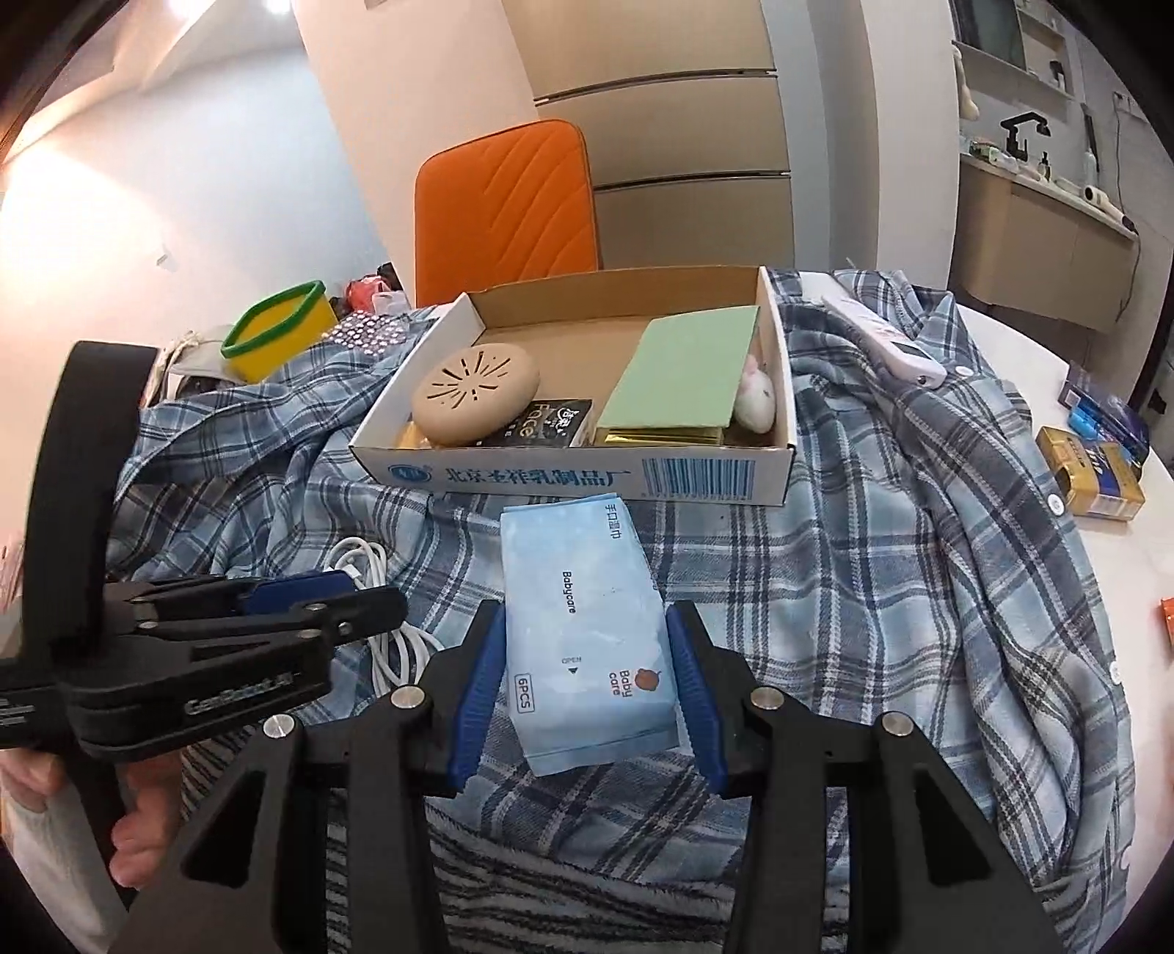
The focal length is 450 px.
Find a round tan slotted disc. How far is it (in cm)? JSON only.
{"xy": [474, 397], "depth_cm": 24.5}
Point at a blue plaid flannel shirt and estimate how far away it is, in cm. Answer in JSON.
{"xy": [881, 588], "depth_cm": 15.9}
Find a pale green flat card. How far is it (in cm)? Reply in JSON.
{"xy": [683, 368], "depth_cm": 21.9}
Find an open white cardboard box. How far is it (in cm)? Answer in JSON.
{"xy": [573, 478], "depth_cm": 21.5}
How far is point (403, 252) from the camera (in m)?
1.534
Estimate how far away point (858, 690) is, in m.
0.128
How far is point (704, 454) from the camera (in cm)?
18.2
